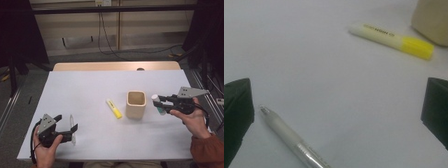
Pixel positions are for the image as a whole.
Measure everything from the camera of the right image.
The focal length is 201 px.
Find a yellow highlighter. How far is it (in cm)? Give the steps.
Location: (391, 40)
Edge pixels: (352, 26), (432, 52)
Apparent span = sqrt((432 - 352)^2 + (52 - 26)^2) = 84 px
Real span ≈ 11.3 cm
Depth = focal length * real span / apparent span = 201 * 11.3 / 84 = 27.0 cm
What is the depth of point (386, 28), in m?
0.324
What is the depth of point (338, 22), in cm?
32.6
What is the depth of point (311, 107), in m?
0.198
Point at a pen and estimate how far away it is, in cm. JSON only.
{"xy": [300, 149], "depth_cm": 16.2}
